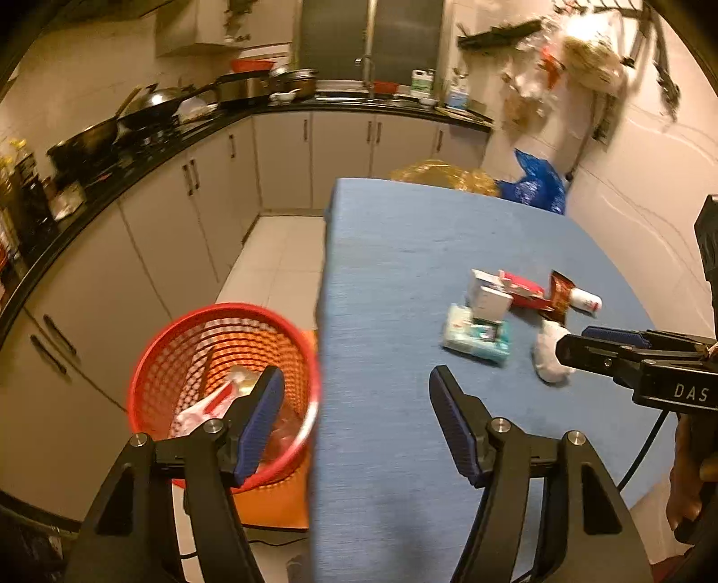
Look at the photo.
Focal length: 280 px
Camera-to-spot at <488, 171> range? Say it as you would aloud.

One thousand four hundred thirty-five millimetres

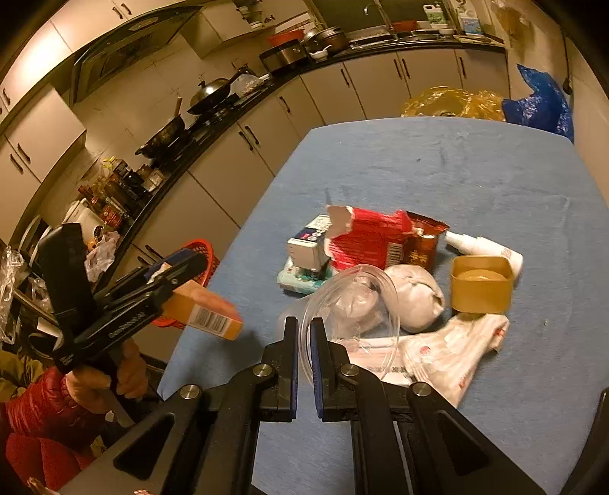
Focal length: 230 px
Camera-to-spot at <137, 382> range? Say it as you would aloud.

One hundred sixty-nine millimetres

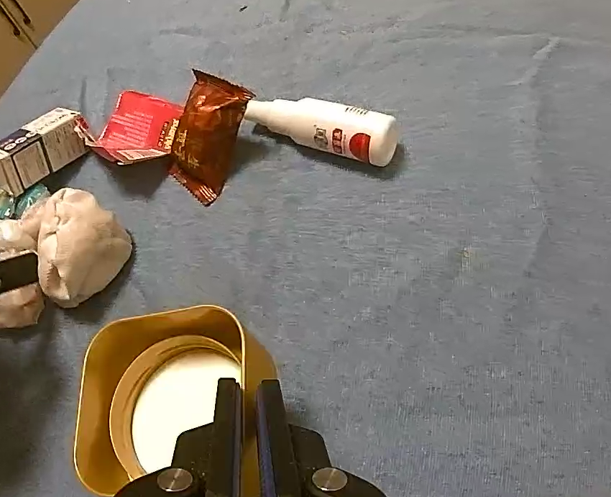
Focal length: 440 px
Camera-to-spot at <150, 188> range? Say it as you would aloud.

Two hundred eighty-two millimetres

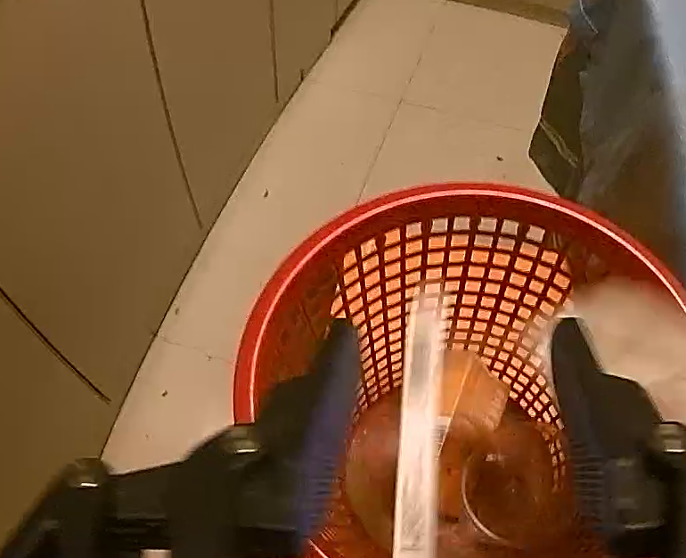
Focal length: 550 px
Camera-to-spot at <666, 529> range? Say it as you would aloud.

Sixty millimetres

